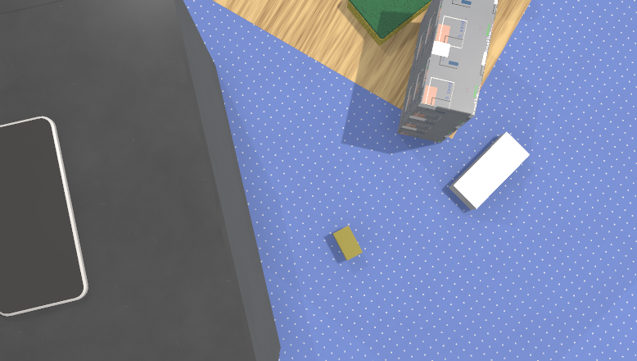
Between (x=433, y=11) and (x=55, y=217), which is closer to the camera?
(x=55, y=217)

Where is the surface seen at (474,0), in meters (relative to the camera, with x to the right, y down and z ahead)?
(0.171, -0.197, 0.791)

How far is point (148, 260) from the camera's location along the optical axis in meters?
0.620

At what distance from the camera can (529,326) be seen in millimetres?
960

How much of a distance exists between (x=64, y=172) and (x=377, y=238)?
464 millimetres

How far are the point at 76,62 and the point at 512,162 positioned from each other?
567mm

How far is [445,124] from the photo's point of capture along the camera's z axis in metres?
0.857

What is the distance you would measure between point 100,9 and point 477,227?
567 mm

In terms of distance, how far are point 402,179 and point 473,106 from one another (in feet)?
0.717

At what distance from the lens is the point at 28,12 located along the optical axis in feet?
2.096

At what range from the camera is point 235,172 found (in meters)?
0.885

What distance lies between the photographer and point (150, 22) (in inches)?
25.19

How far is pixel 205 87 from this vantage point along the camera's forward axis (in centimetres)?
74.5

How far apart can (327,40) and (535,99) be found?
0.296 metres

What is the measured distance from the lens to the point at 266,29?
39.11 inches

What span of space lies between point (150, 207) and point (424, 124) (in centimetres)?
38.9

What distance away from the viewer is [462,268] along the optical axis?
0.966m

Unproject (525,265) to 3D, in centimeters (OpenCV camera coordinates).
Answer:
(27.7, 11.3, 96.8)

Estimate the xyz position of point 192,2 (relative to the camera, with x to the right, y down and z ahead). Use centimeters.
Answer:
(-17.4, -24.5, 99.6)
